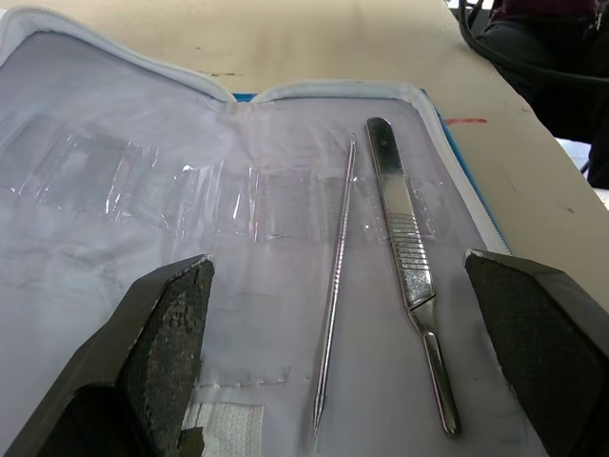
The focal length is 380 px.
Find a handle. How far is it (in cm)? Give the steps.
Pixel: (444, 399)
Edges: (430, 332), (454, 435)
Apparent span = sqrt((454 - 430)^2 + (435 - 332)^2) = 106 px
Actual span: about 2.2 cm
Depth = focal length * actual span / apparent span = 380 * 2.2 / 106 = 7.9 cm
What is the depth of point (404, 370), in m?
0.085
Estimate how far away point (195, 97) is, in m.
0.150
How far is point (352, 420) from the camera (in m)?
0.078
